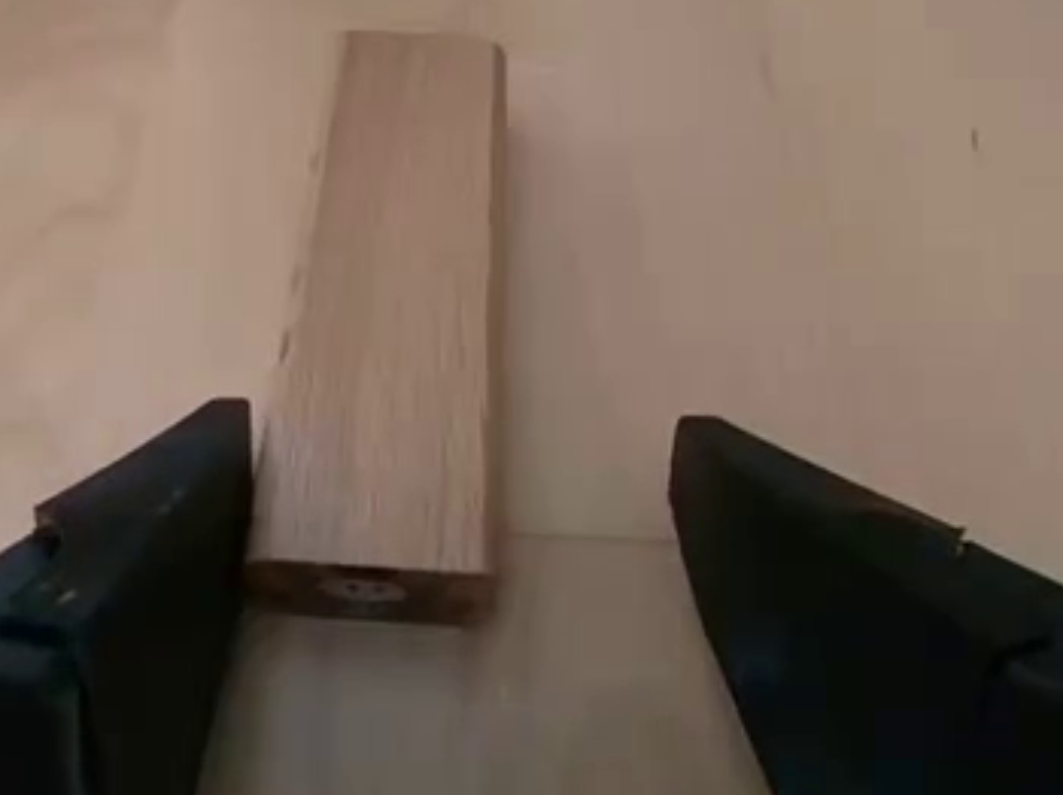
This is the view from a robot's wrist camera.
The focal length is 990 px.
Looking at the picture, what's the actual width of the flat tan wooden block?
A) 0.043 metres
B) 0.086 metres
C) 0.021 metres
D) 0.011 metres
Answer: C
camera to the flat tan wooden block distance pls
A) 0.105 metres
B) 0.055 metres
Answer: A
